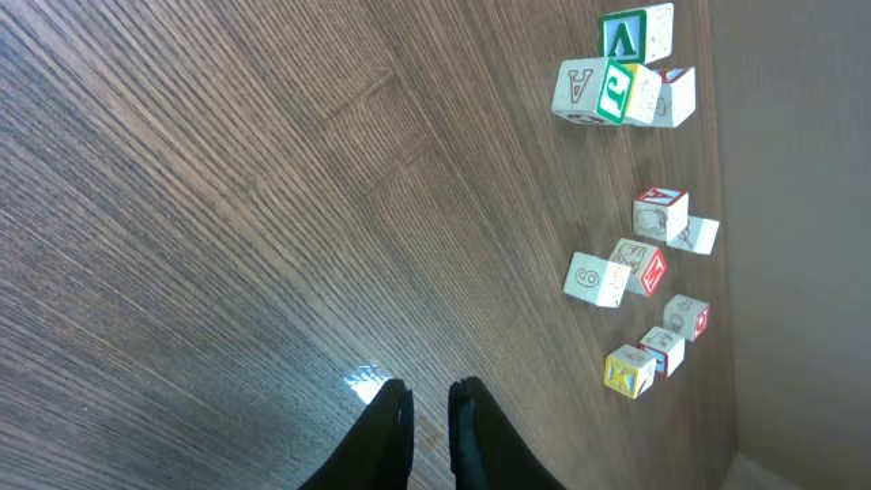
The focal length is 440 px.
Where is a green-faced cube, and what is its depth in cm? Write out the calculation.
Location: (594, 80)
Edge pixels: (556, 82), (628, 99)
Span in the image = √((628 − 556)² + (99 − 82)²) = 74 px
Physical span ≈ 4.1 cm
Distance = focal length × physical span / span in the image = 440 × 4.1 / 74 = 24.4 cm
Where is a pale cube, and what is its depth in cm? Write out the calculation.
Location: (636, 253)
Edge pixels: (613, 254), (661, 278)
Span in the image = √((661 − 613)² + (278 − 254)²) = 54 px
Physical span ≈ 4.0 cm
Distance = focal length × physical span / span in the image = 440 × 4.0 / 54 = 32.6 cm
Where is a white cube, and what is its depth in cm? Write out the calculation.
Location: (596, 276)
Edge pixels: (567, 272), (623, 289)
Span in the image = √((623 − 567)² + (289 − 272)²) = 59 px
Physical span ≈ 3.8 cm
Distance = focal length × physical span / span in the image = 440 × 3.8 / 59 = 28.3 cm
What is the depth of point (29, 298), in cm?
13.2
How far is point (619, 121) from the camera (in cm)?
25.4
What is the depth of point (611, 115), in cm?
24.7
